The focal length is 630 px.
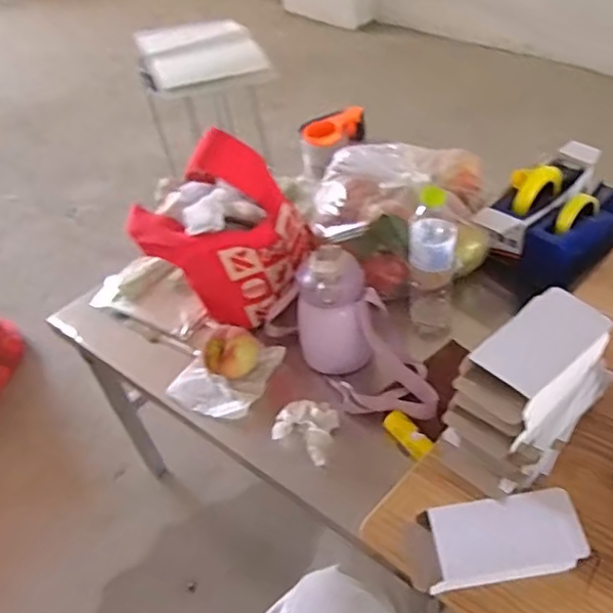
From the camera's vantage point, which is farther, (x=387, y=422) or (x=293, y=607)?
(x=387, y=422)

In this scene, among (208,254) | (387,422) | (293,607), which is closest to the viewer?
(293,607)

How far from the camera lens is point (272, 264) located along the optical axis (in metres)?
0.97

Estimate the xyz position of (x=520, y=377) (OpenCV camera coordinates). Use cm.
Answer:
(22.1, 7.3, 62.1)

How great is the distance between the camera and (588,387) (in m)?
0.70

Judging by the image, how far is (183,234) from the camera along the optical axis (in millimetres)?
930

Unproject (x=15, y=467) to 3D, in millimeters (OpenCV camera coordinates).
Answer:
(-622, 358, 1418)

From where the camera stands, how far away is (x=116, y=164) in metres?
2.42

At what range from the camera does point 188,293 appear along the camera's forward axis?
1118mm

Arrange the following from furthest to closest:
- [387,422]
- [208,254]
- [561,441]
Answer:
[208,254] > [387,422] > [561,441]

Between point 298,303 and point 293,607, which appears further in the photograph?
point 298,303

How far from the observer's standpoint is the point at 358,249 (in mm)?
1011

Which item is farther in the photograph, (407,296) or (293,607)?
(407,296)

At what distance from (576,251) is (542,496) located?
0.45 meters

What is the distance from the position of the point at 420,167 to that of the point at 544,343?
48.6cm

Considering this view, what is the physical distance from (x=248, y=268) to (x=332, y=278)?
6.81 inches

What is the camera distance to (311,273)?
83.9cm

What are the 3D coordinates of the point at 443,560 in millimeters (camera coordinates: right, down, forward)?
(143, 262, 612)

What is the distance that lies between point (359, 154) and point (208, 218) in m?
0.30

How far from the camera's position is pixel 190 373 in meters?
0.95

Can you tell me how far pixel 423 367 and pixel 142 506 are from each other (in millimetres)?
768

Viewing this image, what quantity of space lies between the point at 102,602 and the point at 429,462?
84.1 centimetres

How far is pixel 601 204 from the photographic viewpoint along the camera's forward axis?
39.13 inches
